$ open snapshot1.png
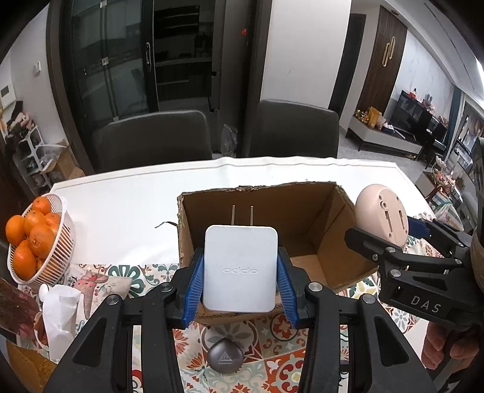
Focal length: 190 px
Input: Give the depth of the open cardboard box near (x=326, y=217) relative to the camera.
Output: 29.0 cm.
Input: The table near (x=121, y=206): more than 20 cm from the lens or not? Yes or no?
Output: Yes.
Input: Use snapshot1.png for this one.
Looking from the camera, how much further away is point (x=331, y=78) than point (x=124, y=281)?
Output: 78.7 cm.
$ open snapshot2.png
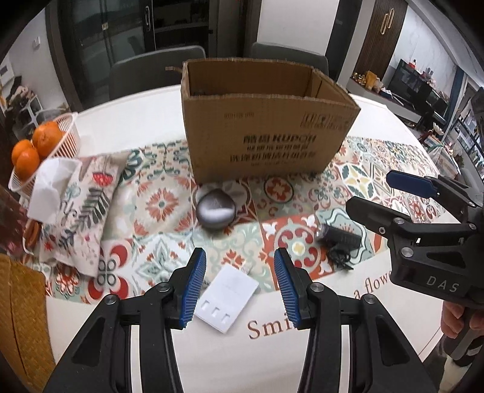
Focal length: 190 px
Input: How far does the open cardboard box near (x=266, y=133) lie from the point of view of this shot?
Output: 21.1 cm.
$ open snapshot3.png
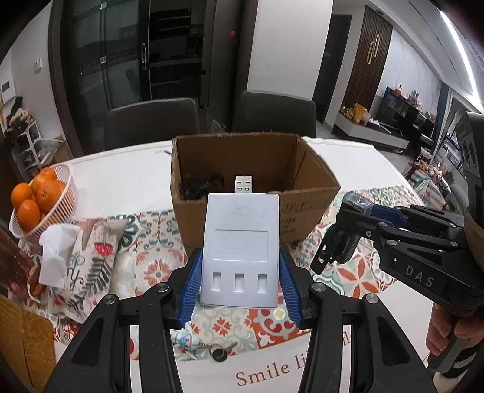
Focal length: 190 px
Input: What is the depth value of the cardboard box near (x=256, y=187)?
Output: 40.9 cm.
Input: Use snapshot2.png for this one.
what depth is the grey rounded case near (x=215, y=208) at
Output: 23.6 cm.
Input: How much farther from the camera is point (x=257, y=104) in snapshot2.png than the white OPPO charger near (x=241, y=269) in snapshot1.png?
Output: 7.3 cm.
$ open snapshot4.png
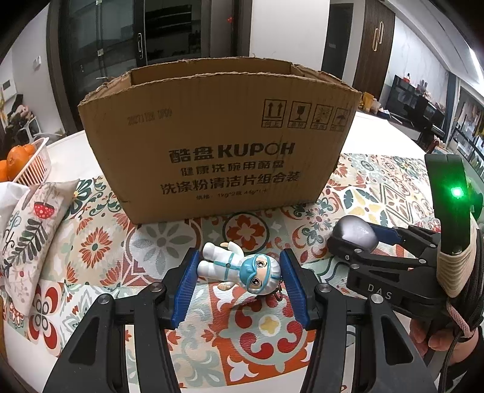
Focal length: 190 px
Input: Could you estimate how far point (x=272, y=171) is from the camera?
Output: 17.0 cm.
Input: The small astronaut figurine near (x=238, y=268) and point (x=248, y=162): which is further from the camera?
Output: Point (x=248, y=162).
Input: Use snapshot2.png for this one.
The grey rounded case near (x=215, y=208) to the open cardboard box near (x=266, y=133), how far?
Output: 11.4 cm.
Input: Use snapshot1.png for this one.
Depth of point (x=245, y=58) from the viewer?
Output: 102.2 cm.
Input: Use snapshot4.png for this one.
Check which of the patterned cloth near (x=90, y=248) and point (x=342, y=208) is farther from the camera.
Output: Point (x=342, y=208).
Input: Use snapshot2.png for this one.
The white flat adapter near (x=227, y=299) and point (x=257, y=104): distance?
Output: 21.4 cm.
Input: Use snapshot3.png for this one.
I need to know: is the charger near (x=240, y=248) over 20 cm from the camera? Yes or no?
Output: No.
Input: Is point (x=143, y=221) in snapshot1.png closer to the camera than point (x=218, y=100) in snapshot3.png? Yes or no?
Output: Yes.
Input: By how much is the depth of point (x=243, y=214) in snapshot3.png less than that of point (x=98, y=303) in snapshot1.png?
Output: 7.3 cm.
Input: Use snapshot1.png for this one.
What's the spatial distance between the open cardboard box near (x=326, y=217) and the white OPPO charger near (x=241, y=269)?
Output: 24.1 cm.
